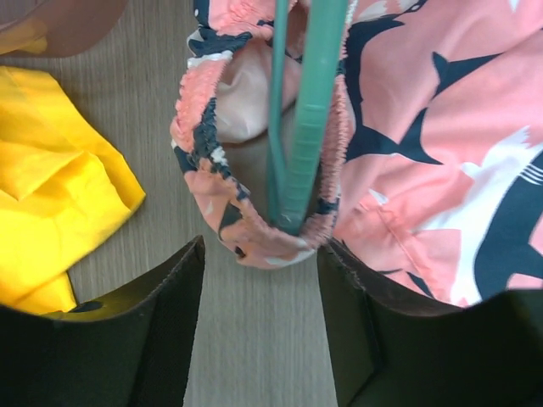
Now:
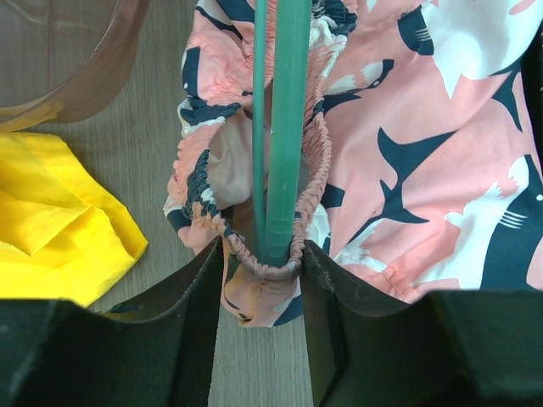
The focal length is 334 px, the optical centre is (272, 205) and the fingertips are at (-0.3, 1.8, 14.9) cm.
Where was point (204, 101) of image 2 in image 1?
[214, 31]
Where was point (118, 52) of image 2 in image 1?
out of view
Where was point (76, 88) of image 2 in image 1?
[63, 7]
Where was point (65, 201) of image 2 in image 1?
[57, 145]
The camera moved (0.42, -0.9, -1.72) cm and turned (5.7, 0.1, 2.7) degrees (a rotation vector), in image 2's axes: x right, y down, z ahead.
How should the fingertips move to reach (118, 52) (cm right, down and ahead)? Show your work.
Match in image 1: out of view, so can't triangulate
Depth ≈ 19.7 cm
Right of the camera = (x − centre x) × depth / focal length = (118 − 272) × 19.7 / 334 = -9.1 cm
Down from the camera = (y − centre y) × depth / focal length = (52 − 205) × 19.7 / 334 = -9.0 cm
From the fingertips = (right, down, depth) − fingertips = (-9.1, -9.0, 19.7) − (-0.3, 1.8, 14.9) = (-8.8, -10.8, 4.8) cm
Between the fingers? no
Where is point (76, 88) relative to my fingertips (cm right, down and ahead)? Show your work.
Match in image 1: (63, 7)
Lens distortion: small
Corrected for the turn = (63, 7) rotated by (-5.7, -0.1, -2.7) degrees = (65, 59)
Disparity in y = 59 − 88 = -29 px
Pixels from centre = 59 − 205 = -146 px
Depth = (focal length × move down − pixels from centre × move ahead) / disparity = (334 × (-0.9) − (-146) × (-1.72)) / (-29) = (-300.6 − 251.12) / (-29) = -551.72 / (-29) = 19.0 cm
Right of the camera ≈ -11.3 cm
Down from the camera ≈ -6.7 cm
From the fingertips = (right, down, depth) − fingertips = (-11.3, -6.7, 19.0) − (-0.3, 1.8, 14.9) = (-11.0, -8.5, 4.1) cm
Between the fingers? no
